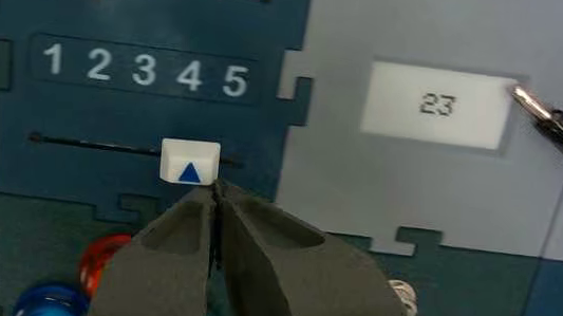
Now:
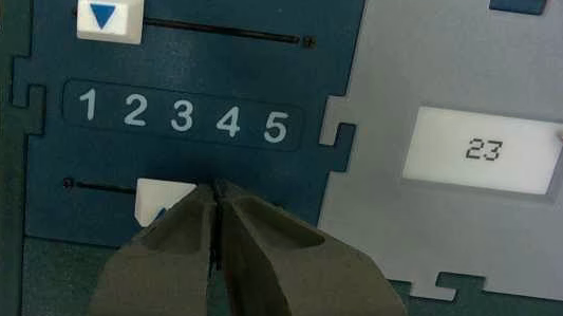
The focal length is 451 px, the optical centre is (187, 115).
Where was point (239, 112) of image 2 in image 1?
[199, 66]
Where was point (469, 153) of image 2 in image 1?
[423, 108]
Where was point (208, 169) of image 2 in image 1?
[171, 123]
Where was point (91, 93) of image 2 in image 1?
[56, 48]
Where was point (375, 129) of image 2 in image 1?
[332, 83]
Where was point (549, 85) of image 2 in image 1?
[497, 39]
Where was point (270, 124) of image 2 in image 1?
[230, 78]
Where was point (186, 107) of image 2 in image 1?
[148, 61]
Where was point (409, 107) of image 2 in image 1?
[364, 61]
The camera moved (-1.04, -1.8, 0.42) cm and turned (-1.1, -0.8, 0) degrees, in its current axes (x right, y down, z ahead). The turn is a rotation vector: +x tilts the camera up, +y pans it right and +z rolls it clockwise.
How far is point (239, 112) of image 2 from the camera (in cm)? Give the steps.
Same point in image 1: (199, 66)
Lens distortion: small
Without the rotation = (199, 66) rotated by (1.1, 0.8, 0) degrees = (205, 57)
Disparity in y = 57 - 112 = -55 px
Pixels from centre = 57 - 115 = -58 px
Depth = (focal length · move down - pixels from centre · move ahead) / disparity = (451 · (-1.8) - (-58) · 0.42) / (-55) = (-811.8 - (-24.36)) / (-55) = -787.44 / (-55) = 14.3 cm
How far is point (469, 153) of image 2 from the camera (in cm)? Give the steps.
Same point in image 1: (423, 108)
Lens distortion: small
Without the rotation = (423, 108) rotated by (1.1, 0.8, 0) degrees = (431, 99)
Disparity in y = 99 - 153 = -54 px
Pixels from centre = 99 - 115 = -16 px
Depth = (focal length · move down - pixels from centre · move ahead) / disparity = (451 · (-1.8) - (-16) · 0.42) / (-54) = (-811.8 - (-6.72)) / (-54) = -805.08 / (-54) = 14.9 cm
